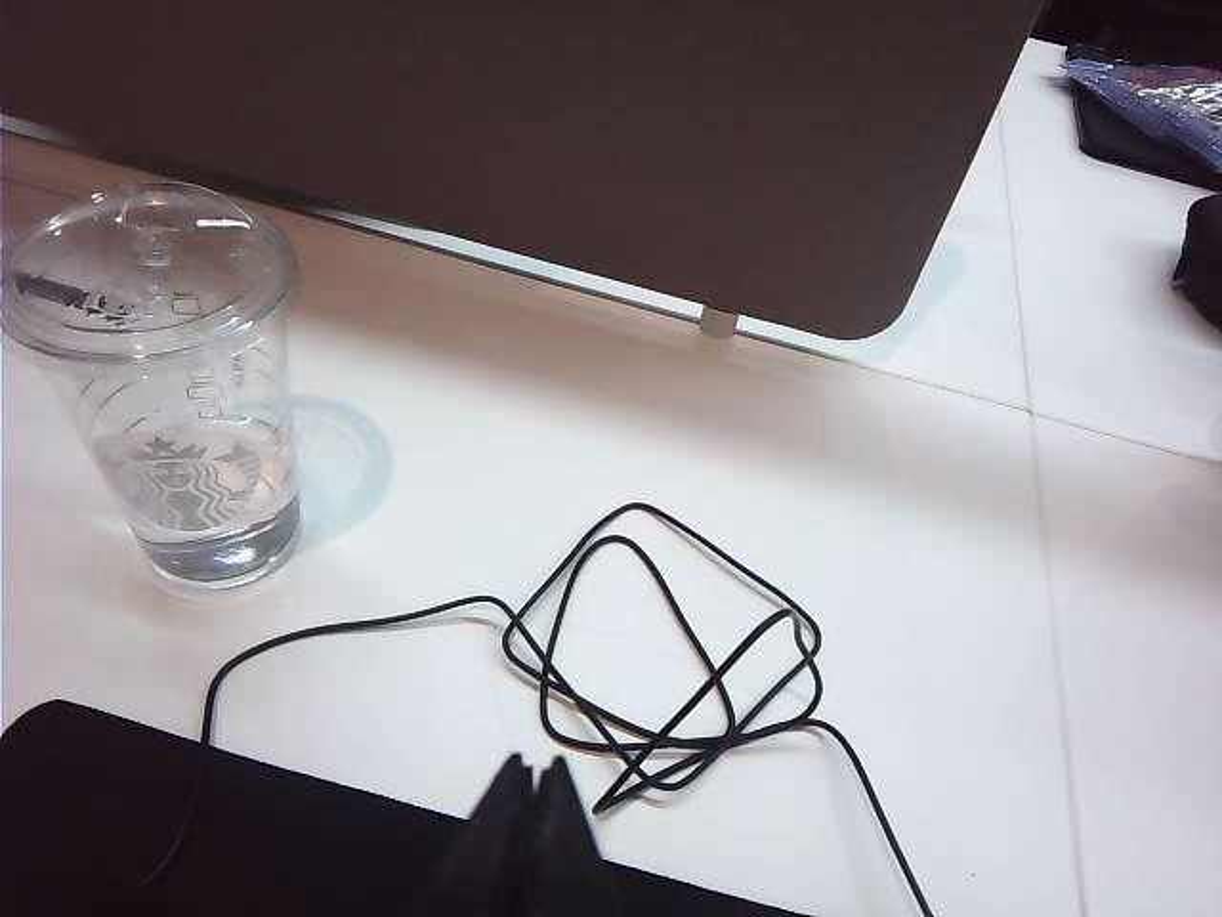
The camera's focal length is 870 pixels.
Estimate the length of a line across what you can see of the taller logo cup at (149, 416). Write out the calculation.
Real span ≈ 15.2 cm
Edge pixels: (146, 184), (152, 562)
Span in the image = √((152 − 146)² + (562 − 184)²) = 378 px
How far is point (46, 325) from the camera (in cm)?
27.0
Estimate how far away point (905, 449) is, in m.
0.500
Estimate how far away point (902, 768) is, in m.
0.362
